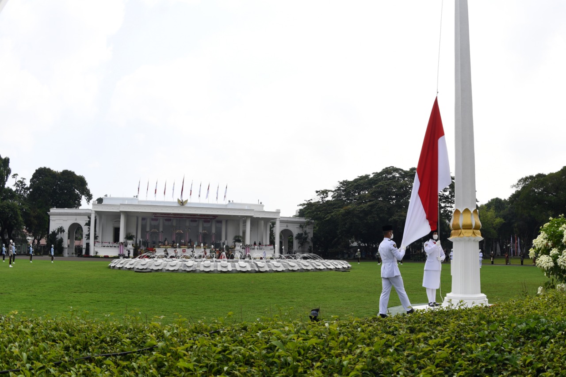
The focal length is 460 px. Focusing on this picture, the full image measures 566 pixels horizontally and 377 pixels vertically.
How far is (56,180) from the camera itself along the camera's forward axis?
55.8 meters

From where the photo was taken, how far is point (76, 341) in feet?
12.3

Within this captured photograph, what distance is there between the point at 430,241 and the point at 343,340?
773 cm

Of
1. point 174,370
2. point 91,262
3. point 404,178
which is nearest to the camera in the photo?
point 174,370

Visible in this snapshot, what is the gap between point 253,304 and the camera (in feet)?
31.9

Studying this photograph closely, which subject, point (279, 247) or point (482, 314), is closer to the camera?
point (482, 314)

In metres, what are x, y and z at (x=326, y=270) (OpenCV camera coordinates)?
(2.15, 4.02, 22.66)

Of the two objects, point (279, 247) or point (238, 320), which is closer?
point (238, 320)

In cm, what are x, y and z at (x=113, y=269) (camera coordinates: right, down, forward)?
(-813, 390, 2223)

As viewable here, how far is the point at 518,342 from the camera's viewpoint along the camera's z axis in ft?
11.8

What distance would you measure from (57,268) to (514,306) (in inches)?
852

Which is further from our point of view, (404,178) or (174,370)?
(404,178)

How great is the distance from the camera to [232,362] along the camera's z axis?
9.78 ft

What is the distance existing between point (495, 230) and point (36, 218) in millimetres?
49957

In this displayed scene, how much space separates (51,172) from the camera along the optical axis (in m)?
55.1

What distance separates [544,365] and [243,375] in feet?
6.56

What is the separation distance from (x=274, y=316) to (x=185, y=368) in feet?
3.88

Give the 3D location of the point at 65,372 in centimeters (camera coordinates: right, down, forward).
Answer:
(-141, 120, 301)

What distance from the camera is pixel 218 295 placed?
11.5 m

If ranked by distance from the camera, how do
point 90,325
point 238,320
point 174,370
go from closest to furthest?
point 174,370, point 90,325, point 238,320

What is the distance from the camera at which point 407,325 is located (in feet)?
13.6

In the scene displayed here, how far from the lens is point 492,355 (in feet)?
10.5

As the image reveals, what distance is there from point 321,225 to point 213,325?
41.7 m
